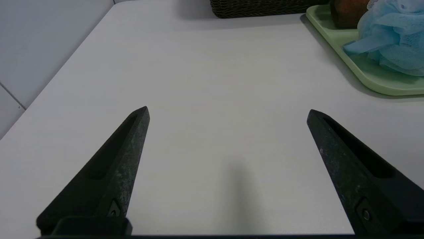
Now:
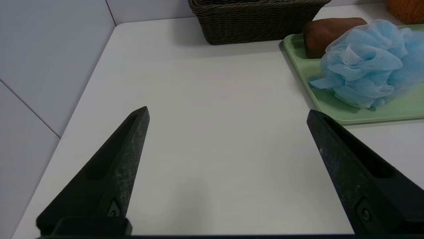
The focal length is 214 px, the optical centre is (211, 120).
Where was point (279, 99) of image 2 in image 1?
[306, 70]
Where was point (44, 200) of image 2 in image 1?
out of view
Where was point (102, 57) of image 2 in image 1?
[95, 31]
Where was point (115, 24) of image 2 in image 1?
[114, 2]
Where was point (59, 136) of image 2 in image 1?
[24, 107]
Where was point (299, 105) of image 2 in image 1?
[333, 76]
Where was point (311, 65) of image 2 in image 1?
[343, 35]
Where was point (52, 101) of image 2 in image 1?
[18, 62]
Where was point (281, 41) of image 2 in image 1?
[303, 14]
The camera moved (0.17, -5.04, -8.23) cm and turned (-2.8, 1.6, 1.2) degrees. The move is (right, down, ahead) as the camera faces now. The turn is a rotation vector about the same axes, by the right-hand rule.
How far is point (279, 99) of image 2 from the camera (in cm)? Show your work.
Match in image 1: (306, 70)
Lens distortion: small
With the camera's turn undone = (306, 70) rotated by (2.8, -1.6, -1.2) degrees = (299, 58)
Parallax in y = 58 − 99 = -41 px
Pixels from centre = 58 − 120 = -62 px
Depth = (focal length × move down − pixels from centre × move ahead) / parallax = (214 × (-5.04) − (-62) × (-8.23)) / (-41) = (-1078.56 − 510.26) / (-41) = -1588.82 / (-41) = 38.8 cm
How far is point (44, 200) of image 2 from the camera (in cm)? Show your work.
Match in image 1: out of view, so can't triangulate
Depth ≈ 28.6 cm
